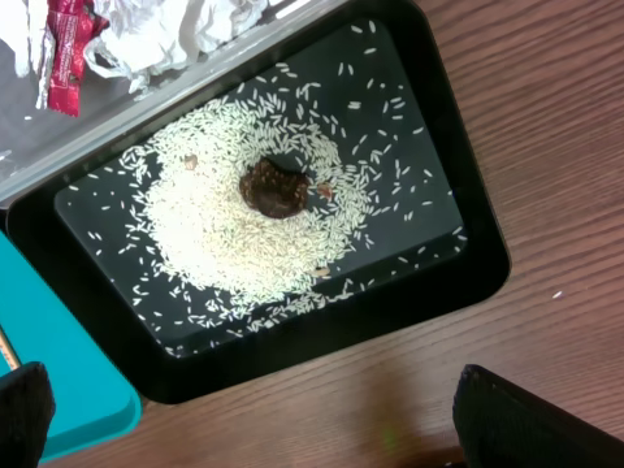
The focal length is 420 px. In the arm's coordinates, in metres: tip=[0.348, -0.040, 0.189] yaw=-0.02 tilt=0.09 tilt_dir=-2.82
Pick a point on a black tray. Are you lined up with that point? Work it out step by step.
Black tray: at (450, 278)
Going straight down, the gripper lands at: (278, 153)
Error right in the image ≈ 0.119 m
Error up in the image ≈ -0.080 m
Image right, in the arm's axes = (cos(yaw), sin(yaw)) = (cos(-0.02), sin(-0.02)) = (1.000, -0.020)
Image up, in the arm's axes = (-sin(yaw), cos(yaw)) = (0.020, 1.000)
Move = error right × image right + error up × image up = 0.119 × (1.000, -0.020) + (-0.080) × (0.020, 1.000) = (0.117, -0.082) m
New position = tip + move = (0.348, -0.040) + (0.117, -0.082) = (0.465, -0.122) m
Distance to move = √(0.117² + (-0.082)²) = 0.143 m
Lined up (within 0.02 m)? 0.143 ≥ 0.02, so no
